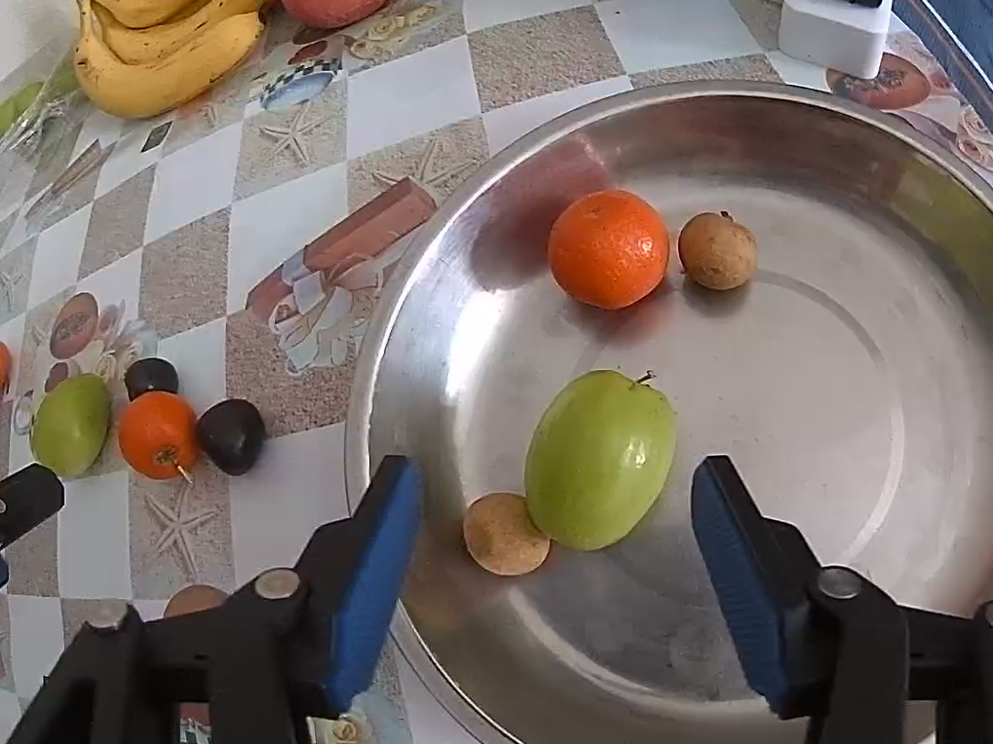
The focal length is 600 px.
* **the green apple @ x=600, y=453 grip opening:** 1.5 inches
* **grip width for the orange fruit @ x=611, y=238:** 1.5 inches
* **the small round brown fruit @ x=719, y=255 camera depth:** 7.3 inches
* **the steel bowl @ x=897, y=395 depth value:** 6.9 inches
